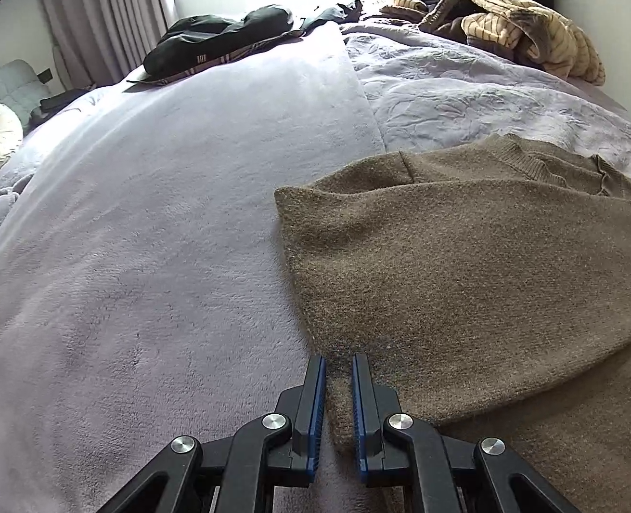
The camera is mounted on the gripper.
[request] Give me the depth of the point at [503, 324]. (Unit: cm) Digits only.
[reply] 11.4
[request] Camera distance of the point at [181, 324], in cm? Digits only.
[reply] 14.3
[request] For this image, determine the depth of the point at [240, 69]. (Unit: cm) Digits only.
[reply] 38.4
[request] Estimate how far from the lens the point at [312, 77] is. (Unit: cm) Digits only.
[reply] 34.2
[request] Which lies at the greater depth: the point at [243, 101] or the point at [227, 48]?
[reply] point at [227, 48]
[request] Estimate the camera's range to the point at [472, 152]. (Unit: cm) Digits only.
[reply] 19.9
[request] Using depth, how far is the point at [503, 324] from the point at [240, 69], in cm? Digits only.
[reply] 46.6
